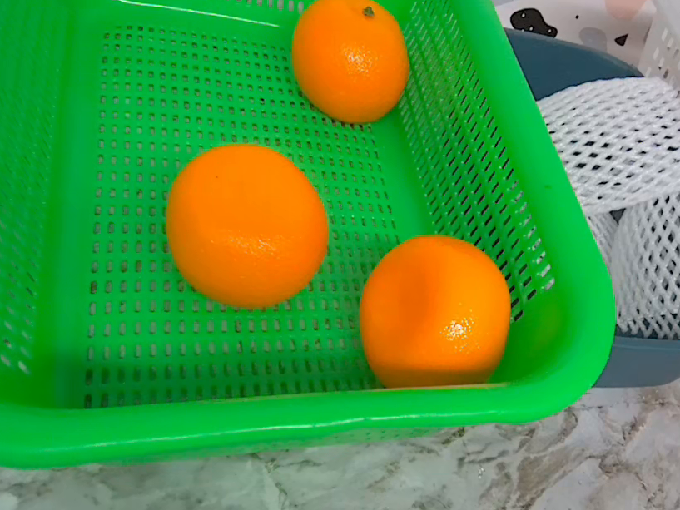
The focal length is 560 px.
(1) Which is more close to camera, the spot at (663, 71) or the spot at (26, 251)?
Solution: the spot at (26, 251)
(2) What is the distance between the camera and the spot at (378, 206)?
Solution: ~36.0cm
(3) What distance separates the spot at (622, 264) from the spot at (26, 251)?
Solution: ~30.8cm
